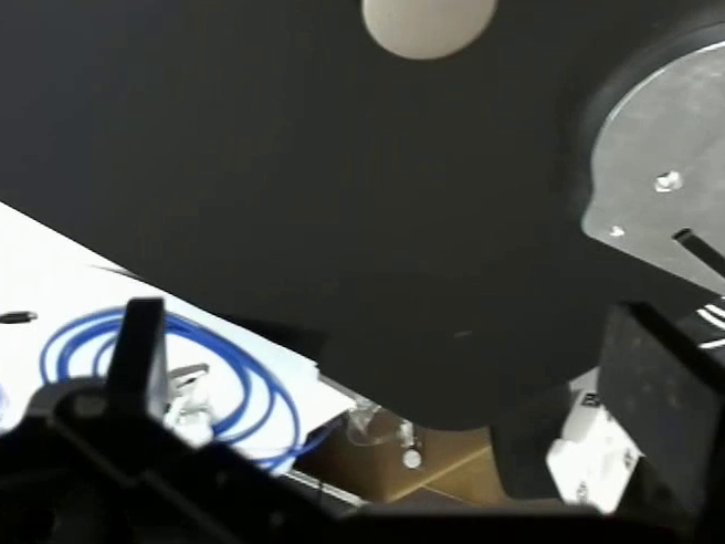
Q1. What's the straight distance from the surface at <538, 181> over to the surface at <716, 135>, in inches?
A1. Approx. 4in

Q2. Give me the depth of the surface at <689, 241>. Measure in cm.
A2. Approx. 58cm

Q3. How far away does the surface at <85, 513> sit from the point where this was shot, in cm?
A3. Approx. 11cm

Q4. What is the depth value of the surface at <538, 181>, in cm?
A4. Approx. 56cm

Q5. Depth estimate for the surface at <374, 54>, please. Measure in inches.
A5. Approx. 19in

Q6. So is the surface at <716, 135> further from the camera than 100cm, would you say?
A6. No

